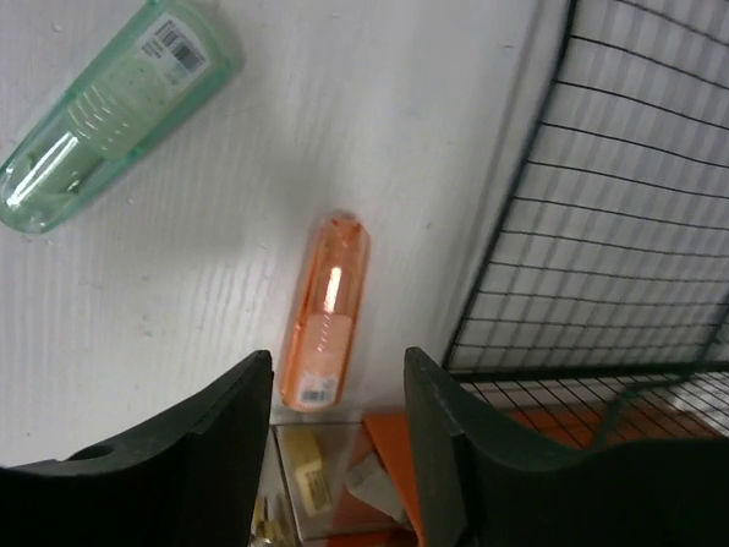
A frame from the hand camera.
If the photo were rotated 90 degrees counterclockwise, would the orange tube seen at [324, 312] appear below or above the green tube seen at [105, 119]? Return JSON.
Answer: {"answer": "above"}
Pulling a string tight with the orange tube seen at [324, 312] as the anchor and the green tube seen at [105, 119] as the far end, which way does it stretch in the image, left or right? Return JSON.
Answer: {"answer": "left"}
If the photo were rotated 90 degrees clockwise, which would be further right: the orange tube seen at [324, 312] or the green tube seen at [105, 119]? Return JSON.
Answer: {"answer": "the green tube"}
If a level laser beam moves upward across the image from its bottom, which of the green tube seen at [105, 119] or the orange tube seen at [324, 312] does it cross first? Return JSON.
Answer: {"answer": "the orange tube"}
